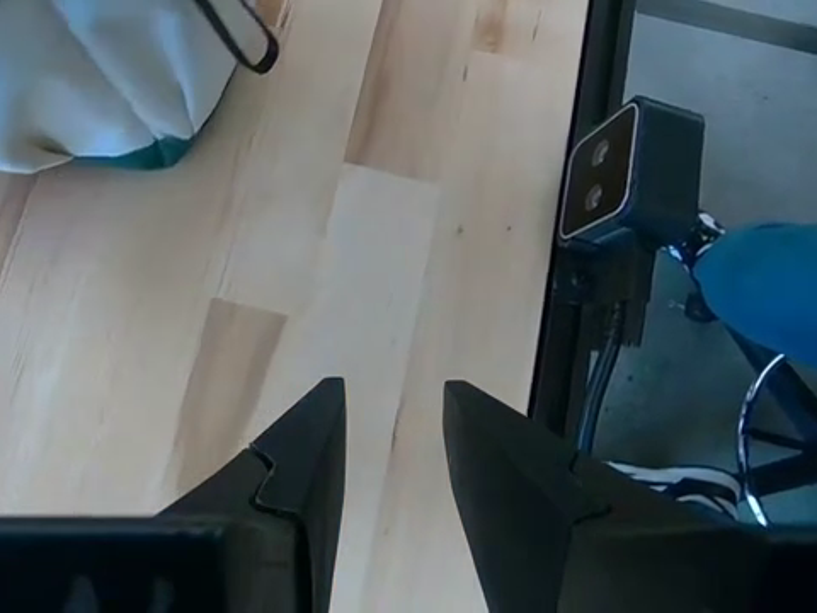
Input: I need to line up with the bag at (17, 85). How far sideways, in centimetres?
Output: 12.1 to the left
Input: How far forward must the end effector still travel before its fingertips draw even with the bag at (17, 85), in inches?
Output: 4.2
